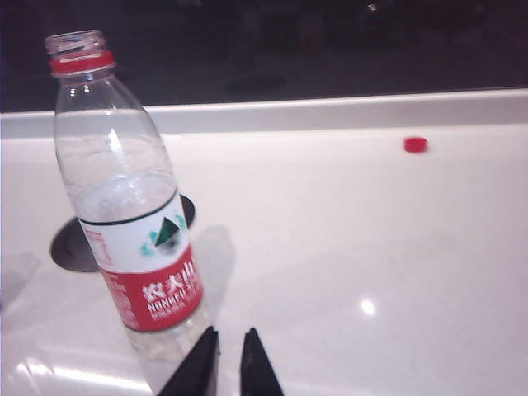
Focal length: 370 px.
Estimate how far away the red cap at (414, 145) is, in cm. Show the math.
Real size ≈ 3.6 cm
Endpoints: (403, 145), (428, 145)
Size in the image = 428 − 403 = 25 px
Depth = focal length × real size ÷ size in the image = 370 × 3.6 ÷ 25 = 53.3 cm
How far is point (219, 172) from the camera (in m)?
0.576
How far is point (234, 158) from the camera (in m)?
0.616
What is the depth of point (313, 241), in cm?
39.8
